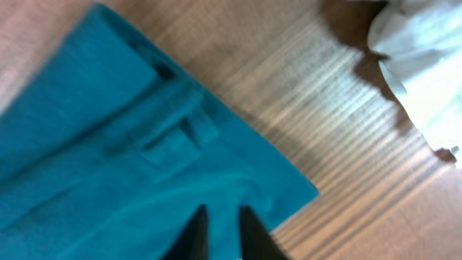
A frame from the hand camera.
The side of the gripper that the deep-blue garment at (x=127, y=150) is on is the left.
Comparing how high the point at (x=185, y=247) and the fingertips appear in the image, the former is lower.
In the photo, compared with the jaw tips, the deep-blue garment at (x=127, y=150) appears higher.
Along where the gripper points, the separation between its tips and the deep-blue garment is 2.1 in.
